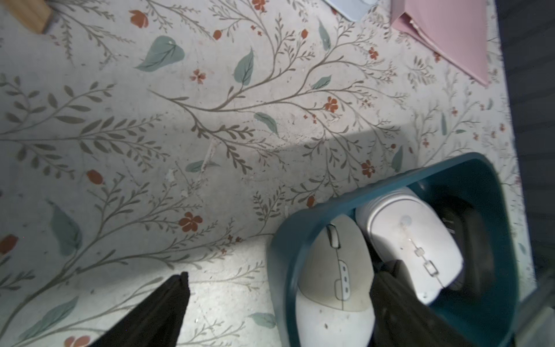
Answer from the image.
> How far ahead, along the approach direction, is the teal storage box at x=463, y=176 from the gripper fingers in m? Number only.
0.098
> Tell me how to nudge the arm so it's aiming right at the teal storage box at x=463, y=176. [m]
right 0.174, then up 0.004
